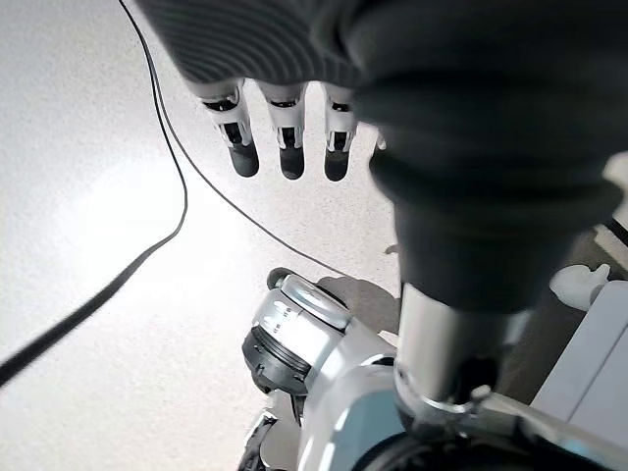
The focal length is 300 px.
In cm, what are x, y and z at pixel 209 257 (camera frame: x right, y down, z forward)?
(-20.4, -0.1, 61.2)

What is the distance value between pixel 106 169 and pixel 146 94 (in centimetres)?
17.0

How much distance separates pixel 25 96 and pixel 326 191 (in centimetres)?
61.5

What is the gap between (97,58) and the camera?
0.604 metres

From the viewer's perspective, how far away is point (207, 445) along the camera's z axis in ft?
1.920

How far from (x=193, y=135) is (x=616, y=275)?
997 millimetres

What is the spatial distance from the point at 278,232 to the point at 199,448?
1.484 feet

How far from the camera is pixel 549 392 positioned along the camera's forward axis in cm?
54.0

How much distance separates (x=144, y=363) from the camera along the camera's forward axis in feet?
1.926

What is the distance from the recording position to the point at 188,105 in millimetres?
614

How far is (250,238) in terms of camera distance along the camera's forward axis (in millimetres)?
625

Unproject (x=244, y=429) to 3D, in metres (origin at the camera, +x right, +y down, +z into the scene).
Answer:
(-0.127, 0.339, 0.596)

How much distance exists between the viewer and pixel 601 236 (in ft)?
2.322

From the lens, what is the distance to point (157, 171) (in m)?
0.604
